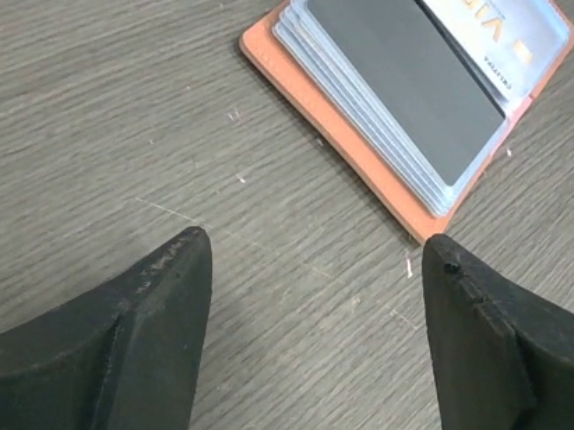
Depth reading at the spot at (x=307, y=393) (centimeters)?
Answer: approx. 19.9 cm
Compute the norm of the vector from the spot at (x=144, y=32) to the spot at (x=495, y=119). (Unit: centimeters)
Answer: approx. 14.0 cm
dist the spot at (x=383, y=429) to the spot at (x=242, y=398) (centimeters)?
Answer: approx. 5.2 cm
